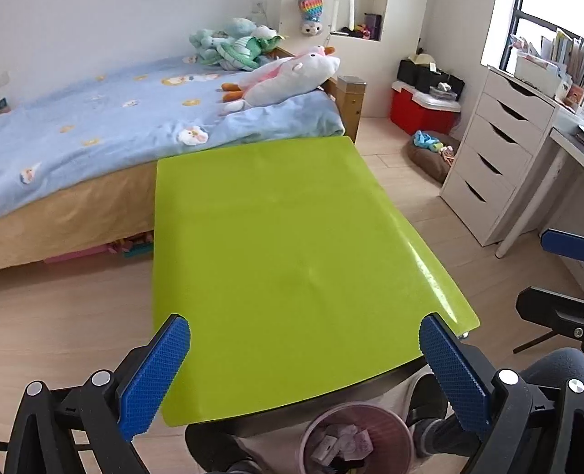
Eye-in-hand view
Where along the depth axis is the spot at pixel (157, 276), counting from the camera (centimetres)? Approx. 41.5 centimetres
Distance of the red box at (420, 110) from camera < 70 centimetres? No
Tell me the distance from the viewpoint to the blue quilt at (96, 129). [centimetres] Approx. 72.5 centimetres
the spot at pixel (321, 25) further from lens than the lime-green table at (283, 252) Yes
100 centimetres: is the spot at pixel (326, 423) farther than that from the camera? No
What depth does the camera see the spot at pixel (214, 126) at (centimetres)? Approx. 68.1 centimetres
